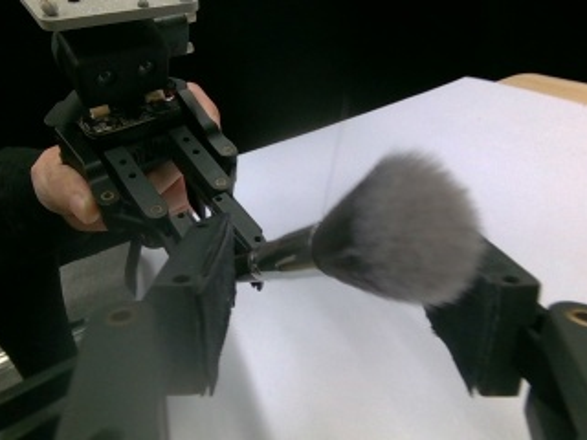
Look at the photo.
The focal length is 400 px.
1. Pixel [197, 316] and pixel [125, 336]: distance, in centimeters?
1.4
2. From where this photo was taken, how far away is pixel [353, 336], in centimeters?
25.2
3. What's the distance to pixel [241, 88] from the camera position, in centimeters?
82.3
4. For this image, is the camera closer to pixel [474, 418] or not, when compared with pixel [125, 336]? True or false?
False
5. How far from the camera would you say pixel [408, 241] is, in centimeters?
6.4
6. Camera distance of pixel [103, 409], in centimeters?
5.2
